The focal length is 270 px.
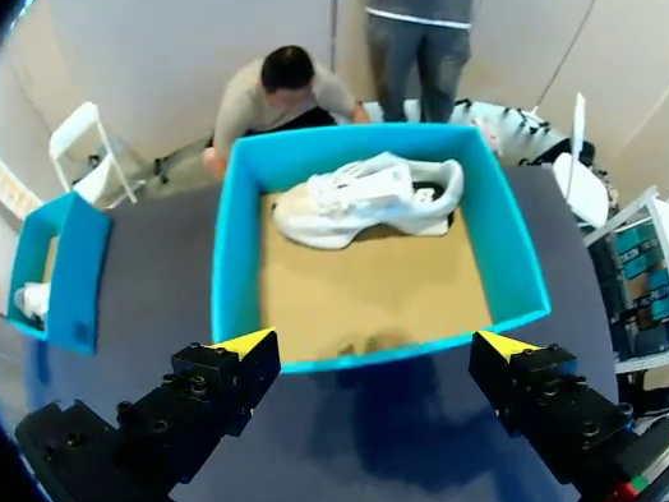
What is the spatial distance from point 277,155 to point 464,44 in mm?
965

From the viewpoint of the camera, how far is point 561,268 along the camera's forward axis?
0.39 meters

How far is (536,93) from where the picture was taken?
4.438ft

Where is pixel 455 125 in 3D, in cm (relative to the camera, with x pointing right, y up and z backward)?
(18.0, 19.3, -35.0)

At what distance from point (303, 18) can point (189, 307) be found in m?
1.33

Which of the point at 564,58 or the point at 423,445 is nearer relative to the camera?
the point at 423,445

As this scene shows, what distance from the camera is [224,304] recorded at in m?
0.27

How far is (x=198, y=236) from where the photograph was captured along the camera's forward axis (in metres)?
0.45

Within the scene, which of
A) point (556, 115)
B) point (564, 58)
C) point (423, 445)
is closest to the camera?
point (423, 445)

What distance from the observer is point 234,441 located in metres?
0.31

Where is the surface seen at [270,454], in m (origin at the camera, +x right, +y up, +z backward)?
(-0.108, -0.299, -0.307)

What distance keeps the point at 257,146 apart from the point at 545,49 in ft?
6.38

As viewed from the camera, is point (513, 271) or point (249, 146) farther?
point (249, 146)

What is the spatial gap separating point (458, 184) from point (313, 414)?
1.264ft

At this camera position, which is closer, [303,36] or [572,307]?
[572,307]

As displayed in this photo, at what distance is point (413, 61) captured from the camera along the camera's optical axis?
2.927 ft

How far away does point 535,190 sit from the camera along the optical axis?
46.6 centimetres

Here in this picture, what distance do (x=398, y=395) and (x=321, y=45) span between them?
4.922ft

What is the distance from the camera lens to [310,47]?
111.4 centimetres

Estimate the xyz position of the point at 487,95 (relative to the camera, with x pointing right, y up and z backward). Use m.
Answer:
(1.092, 1.159, -1.506)

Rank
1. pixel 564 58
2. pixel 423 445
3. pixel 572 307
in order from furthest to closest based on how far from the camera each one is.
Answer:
pixel 564 58, pixel 572 307, pixel 423 445

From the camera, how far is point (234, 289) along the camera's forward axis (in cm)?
30.7

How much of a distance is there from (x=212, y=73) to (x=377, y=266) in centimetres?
142.5
